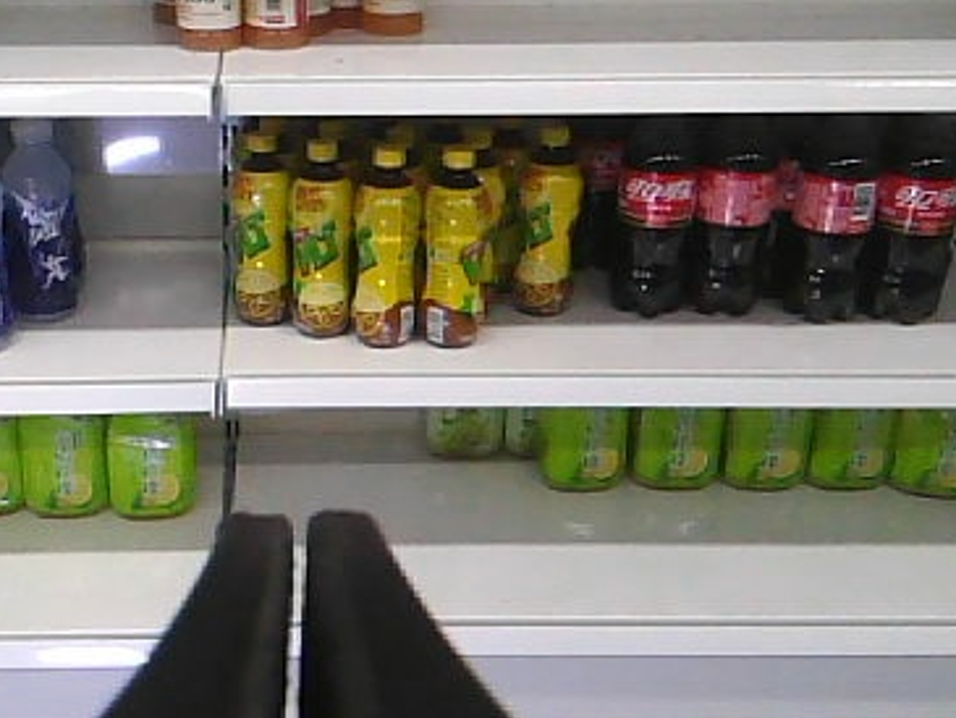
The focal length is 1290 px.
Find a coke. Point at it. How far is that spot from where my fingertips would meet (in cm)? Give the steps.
Where the fingertips would meet: pixel (299, 608), depth ≈ 12.0 cm
Coke: pixel (658, 166), depth ≈ 115.7 cm
Forward = object depth − fingertip depth = 115.7 − 12.0 = 103.7 cm
Right of the fingertips ≈ 32.1 cm
Down from the fingertips ≈ -13.7 cm
Straight-line distance = √(forward² + right² + down²) = √(103.7² + 32.1² + (-13.7)²) = 109.4 cm
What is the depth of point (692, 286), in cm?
119.1
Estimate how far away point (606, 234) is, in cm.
122.2
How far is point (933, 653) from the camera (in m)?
1.19
